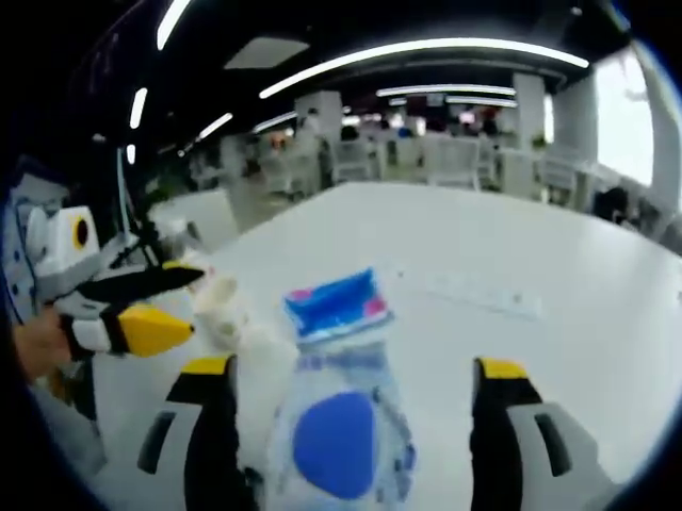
I need to know if pixel <515, 125> is closer than 7 metres to the camera. (yes/no) -> Yes.
Depth reading at pixel <451, 249>? -> 0.414 metres.
Tell me if pixel <342, 236> is beyond 0.8 metres from the camera. (yes/no) -> No.
Estimate depth: pixel <357, 425>. -> 0.166 metres.
What's the range from the camera to pixel <431, 313>? -> 0.287 metres.
